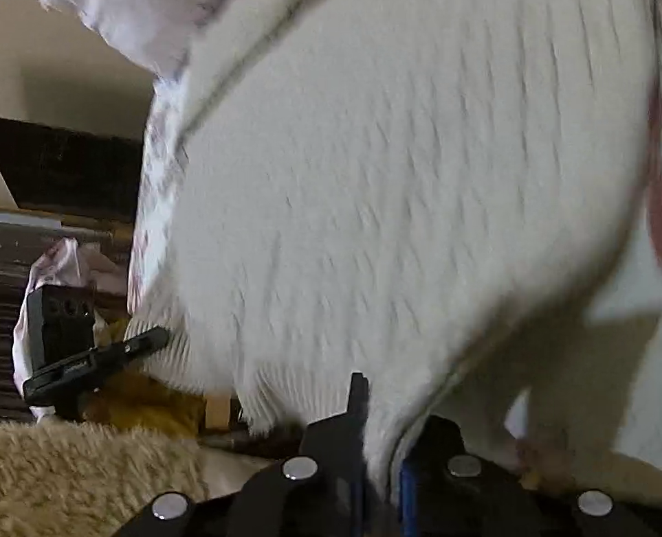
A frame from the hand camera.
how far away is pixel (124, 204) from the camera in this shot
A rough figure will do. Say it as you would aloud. two thousand four hundred sixty-seven millimetres
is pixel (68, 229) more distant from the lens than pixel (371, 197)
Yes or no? yes
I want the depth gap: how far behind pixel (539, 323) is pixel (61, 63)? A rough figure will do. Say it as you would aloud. six hundred ninety-two millimetres
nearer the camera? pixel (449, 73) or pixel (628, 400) pixel (628, 400)
